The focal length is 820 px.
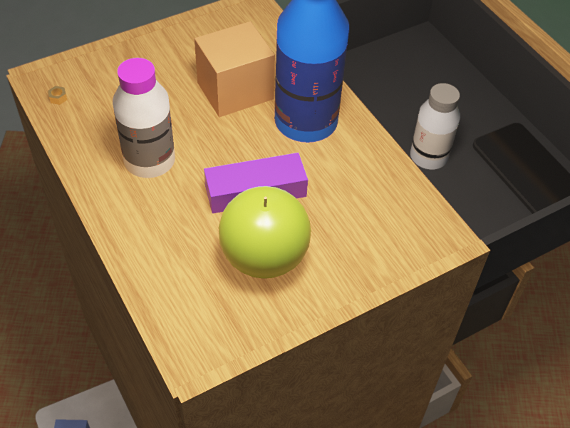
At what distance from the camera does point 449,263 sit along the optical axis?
0.693m

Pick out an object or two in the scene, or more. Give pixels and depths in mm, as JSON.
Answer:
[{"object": "block", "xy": [235, 68], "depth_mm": 749}]

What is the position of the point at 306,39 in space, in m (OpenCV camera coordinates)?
(0.017, -0.144, 0.679)

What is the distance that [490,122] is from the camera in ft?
3.126

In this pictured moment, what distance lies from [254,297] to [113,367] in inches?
17.48

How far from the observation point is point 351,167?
0.755 meters

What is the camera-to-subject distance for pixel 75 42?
2.903 m

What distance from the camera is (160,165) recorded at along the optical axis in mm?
732

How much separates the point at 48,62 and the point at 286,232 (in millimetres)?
352

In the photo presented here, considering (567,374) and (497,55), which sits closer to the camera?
(497,55)

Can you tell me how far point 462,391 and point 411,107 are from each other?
14.77 inches

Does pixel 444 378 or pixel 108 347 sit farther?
pixel 444 378

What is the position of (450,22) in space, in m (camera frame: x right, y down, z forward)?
(0.206, -0.238, 1.019)

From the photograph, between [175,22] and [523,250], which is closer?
[523,250]

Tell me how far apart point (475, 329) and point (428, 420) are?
0.230 metres

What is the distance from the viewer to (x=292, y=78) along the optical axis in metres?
0.714

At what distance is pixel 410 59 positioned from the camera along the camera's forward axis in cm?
101.4

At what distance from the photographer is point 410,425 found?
3.195 feet
